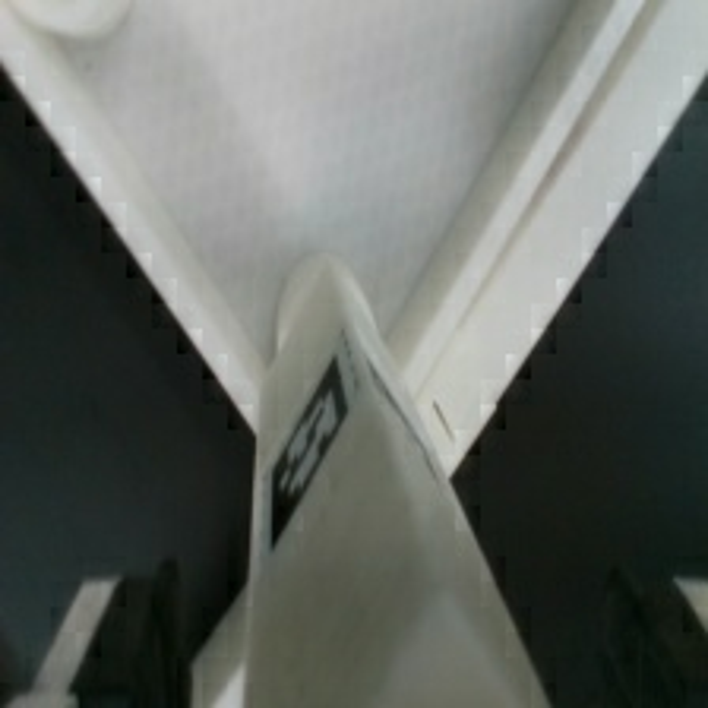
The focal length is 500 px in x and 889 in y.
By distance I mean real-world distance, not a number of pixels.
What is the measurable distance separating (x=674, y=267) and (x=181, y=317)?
7.53 inches

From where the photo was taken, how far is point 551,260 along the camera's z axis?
166mm

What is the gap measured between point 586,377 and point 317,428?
14.8 centimetres

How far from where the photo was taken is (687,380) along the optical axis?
0.708ft

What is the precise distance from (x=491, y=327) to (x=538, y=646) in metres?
0.105

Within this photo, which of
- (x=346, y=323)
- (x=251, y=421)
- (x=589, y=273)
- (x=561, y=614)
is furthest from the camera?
(x=561, y=614)

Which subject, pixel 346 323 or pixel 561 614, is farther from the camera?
pixel 561 614

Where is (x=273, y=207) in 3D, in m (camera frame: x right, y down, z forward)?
(-0.030, -0.028, 0.173)

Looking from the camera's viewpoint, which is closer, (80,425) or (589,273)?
(80,425)

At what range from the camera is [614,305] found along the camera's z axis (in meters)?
0.203

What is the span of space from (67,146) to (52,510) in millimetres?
83

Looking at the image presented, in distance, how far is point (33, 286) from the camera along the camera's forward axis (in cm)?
16.6

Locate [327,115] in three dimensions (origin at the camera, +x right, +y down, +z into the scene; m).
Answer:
(-0.011, -0.045, 0.171)

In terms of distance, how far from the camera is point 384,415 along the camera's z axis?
0.081m

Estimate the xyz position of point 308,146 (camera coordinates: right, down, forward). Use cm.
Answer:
(-1.7, -3.9, 17.2)

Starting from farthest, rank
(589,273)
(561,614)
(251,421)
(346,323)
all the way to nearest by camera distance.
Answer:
(561,614) → (589,273) → (251,421) → (346,323)

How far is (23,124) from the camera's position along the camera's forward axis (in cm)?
15.8

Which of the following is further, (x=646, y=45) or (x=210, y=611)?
(x=210, y=611)

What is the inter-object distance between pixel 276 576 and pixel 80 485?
0.128m

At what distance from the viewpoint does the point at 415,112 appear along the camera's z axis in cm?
17.6

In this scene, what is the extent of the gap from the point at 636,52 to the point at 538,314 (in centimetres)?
5.5

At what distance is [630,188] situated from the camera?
167 mm

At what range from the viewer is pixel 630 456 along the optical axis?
21.7cm
